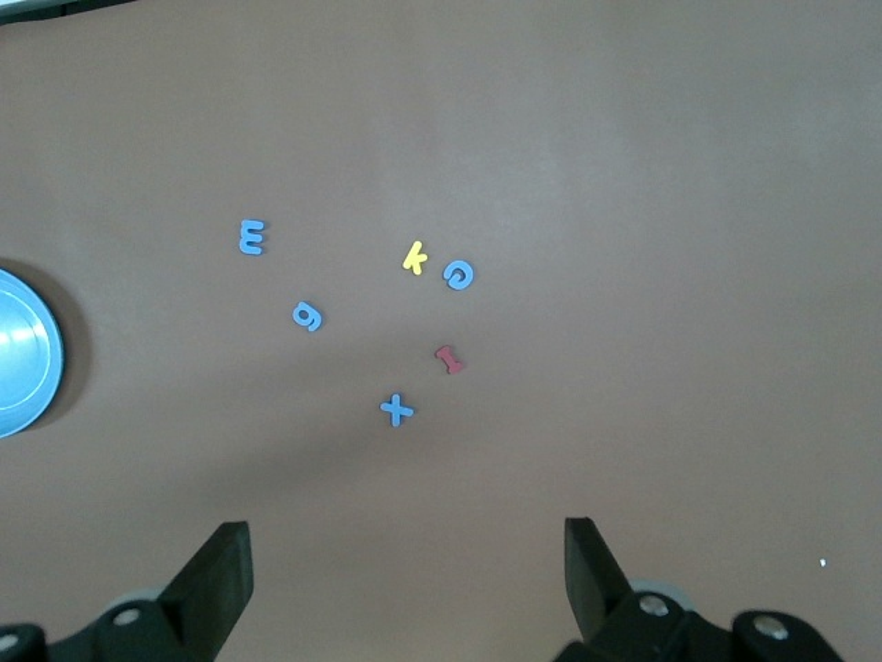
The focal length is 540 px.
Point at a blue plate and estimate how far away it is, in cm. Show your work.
Pixel: (32, 357)
Endpoints: (31, 290), (31, 422)
Size in the image = 422 - 290 = 132 px
True size: about 14.6 cm
Distance from the camera = focal length * true size / size in the image = 540 * 14.6 / 132 = 59.7 cm
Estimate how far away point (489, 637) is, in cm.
65.5
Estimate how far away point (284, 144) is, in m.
0.579
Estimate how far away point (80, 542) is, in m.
0.623
